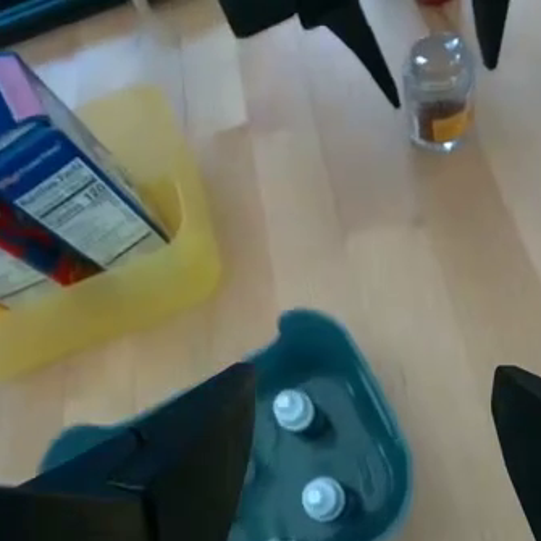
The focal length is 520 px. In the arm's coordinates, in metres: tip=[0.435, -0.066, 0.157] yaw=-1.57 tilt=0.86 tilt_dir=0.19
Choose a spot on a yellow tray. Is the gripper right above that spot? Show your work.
Yellow tray: at (123, 299)
Where the gripper would land: (412, 471)
Gap right in the picture ≈ -0.151 m
Gap up in the picture ≈ 0.100 m
Picture right, in the arm's axes = (cos(yaw), sin(yaw)) = (cos(-1.57), sin(-1.57)) = (0.001, -1.000)
Picture up, in the arm's axes = (-sin(yaw), cos(yaw)) = (1.000, 0.001)
Move = gap right * picture right + gap up * picture up = -0.151 * (0.001, -1.000) + 0.100 * (1.000, 0.001) = (0.100, 0.151) m
Goal = tip + move = (0.435, -0.066) + (0.100, 0.151) = (0.535, 0.085) m
Length of the move = sqrt(0.100^2 + 0.151^2) = 0.181 m
Lined up (within 0.02 m)? 0.181 >= 0.02, so no
